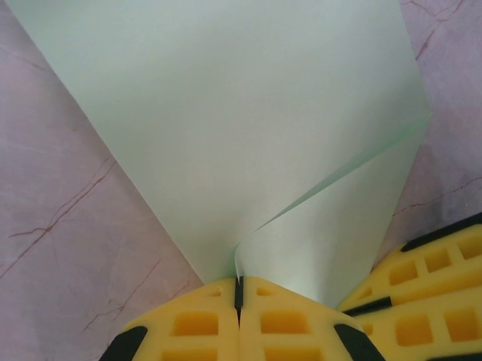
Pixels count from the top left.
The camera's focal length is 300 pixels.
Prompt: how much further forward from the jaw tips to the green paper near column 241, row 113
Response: 1.3 centimetres

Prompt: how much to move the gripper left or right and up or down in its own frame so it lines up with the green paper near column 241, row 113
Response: 0.1 centimetres right; 5.4 centimetres up

